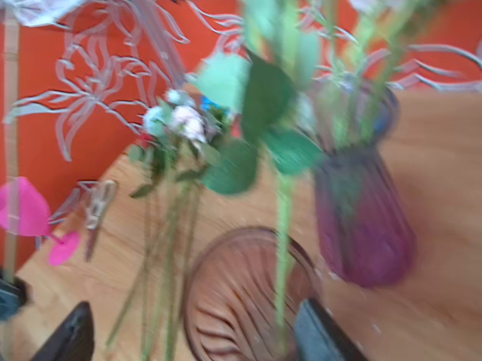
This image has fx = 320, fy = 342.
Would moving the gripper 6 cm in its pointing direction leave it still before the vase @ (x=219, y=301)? yes
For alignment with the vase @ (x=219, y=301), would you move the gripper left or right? right
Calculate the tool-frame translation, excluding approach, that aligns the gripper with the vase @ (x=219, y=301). right 1.5 cm; down 13.2 cm
